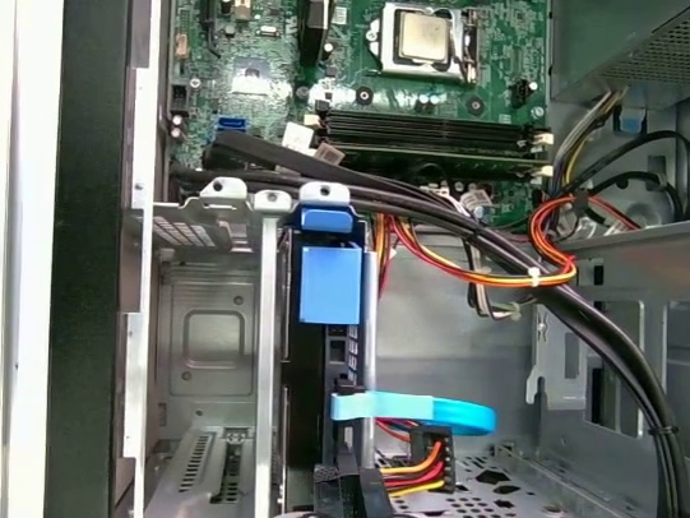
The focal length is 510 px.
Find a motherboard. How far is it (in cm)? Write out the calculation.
Position in the image: (411, 75)
Opposite edges: (168, 100), (547, 100)
Size in the image = 547 - 168 = 379 px
Physical size ≈ 24.6 cm
Depth = focal length * physical size / size in the image = 510 * 24.6 / 379 = 33.1 cm
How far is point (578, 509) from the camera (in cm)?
24.1
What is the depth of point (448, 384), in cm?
34.0
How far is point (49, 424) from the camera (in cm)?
14.4
